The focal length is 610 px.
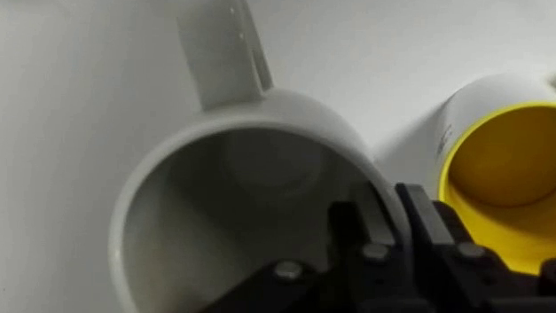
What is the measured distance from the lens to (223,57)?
159 millimetres

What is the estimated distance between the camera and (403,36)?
35.0 cm

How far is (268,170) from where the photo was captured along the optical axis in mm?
220

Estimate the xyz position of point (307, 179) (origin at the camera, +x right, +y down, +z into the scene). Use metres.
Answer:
(0.011, 0.008, 0.221)

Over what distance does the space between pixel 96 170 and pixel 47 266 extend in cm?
9.0

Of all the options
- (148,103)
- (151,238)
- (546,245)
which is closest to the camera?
(151,238)

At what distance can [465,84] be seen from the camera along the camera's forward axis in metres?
0.35

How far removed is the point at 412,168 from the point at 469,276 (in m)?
0.25

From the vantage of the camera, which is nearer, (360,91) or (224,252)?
(224,252)

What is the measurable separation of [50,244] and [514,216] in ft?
1.03

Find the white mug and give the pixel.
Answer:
(152, 187)

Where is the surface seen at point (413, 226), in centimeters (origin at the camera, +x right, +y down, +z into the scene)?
(3.4, 1.7, 15.1)

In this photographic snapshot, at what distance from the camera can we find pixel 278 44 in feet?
1.20

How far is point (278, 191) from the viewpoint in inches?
8.77

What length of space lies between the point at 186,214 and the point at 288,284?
86 millimetres

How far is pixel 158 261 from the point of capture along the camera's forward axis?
17.7cm

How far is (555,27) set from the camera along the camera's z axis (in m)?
0.33

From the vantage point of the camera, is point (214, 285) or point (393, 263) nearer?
point (393, 263)
